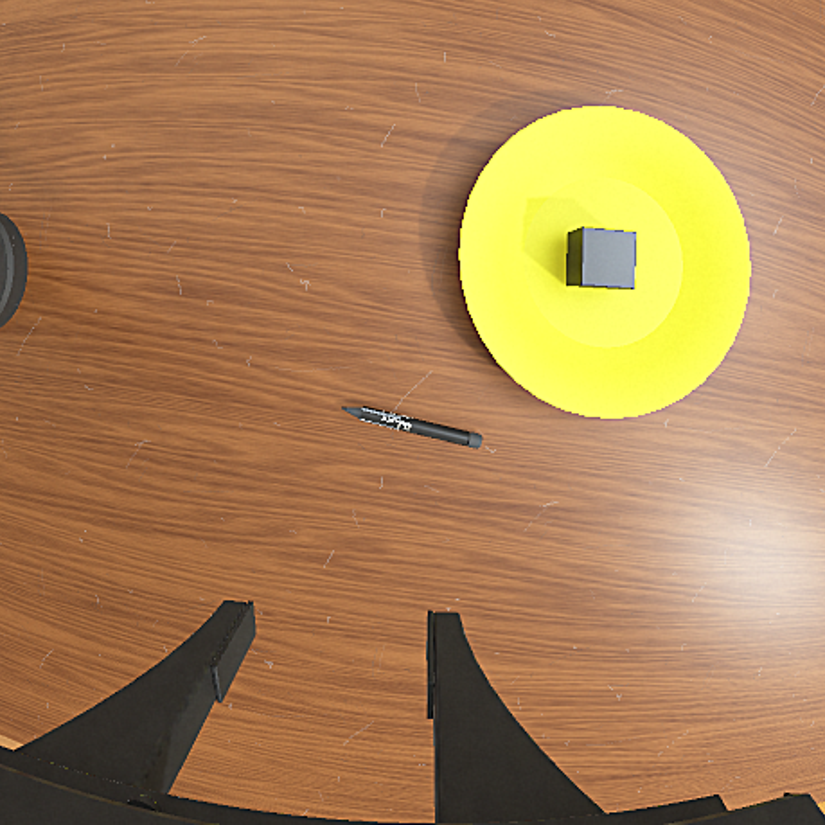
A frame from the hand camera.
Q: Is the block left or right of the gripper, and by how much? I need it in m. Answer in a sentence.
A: For the fingers to line up with the block, the hand should shift 0.118 m right.
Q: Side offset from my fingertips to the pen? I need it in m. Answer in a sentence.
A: The left/right displacement of the pen relative to the tool tip is 0.017 m right.
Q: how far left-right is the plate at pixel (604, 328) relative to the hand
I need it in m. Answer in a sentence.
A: In the left-right direction, the plate is displaced from the claw by 0.132 m right.
